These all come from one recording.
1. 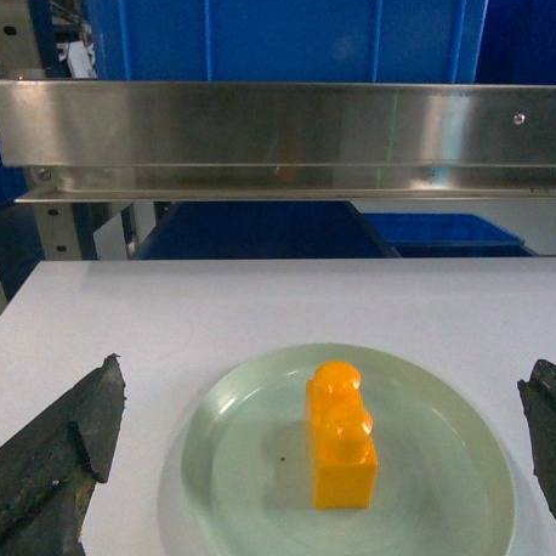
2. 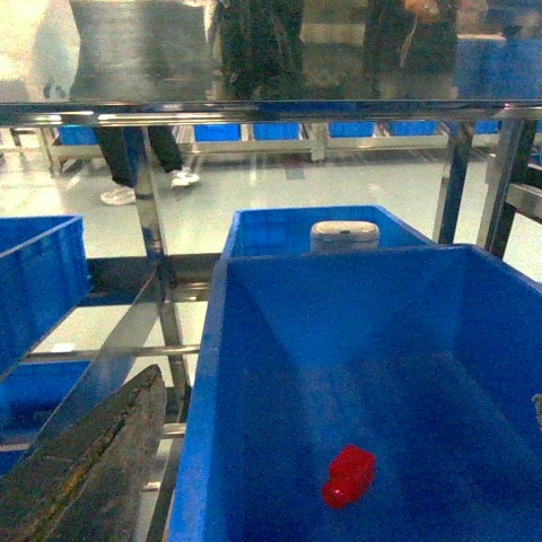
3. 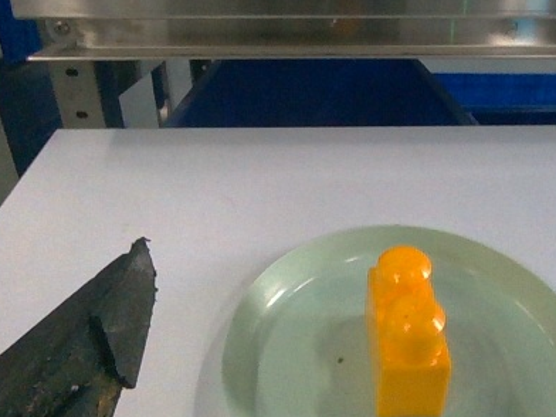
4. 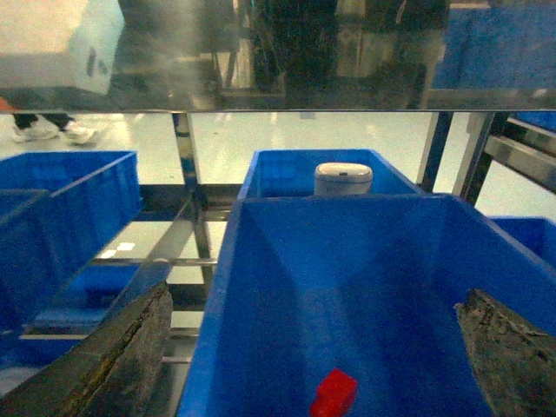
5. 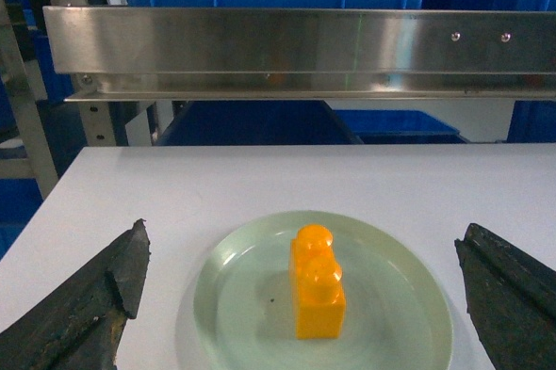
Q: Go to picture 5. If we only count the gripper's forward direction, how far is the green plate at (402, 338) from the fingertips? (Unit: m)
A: 0.089
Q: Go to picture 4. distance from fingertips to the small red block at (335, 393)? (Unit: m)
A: 0.331
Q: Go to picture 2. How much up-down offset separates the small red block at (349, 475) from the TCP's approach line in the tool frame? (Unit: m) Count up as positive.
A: -0.299
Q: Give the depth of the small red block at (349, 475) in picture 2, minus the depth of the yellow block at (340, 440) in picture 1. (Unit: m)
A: 0.177
